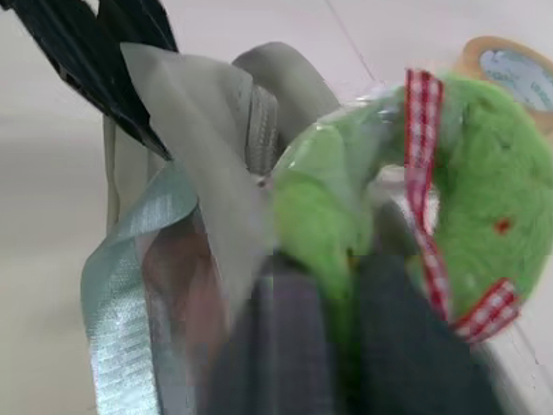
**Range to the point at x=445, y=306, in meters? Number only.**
0.095

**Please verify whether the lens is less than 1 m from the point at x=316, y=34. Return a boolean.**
True

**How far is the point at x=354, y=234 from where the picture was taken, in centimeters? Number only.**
8.6

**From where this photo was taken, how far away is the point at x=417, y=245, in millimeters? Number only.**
97

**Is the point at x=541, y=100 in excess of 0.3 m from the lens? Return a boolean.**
True

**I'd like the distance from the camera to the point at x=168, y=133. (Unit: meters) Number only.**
0.134

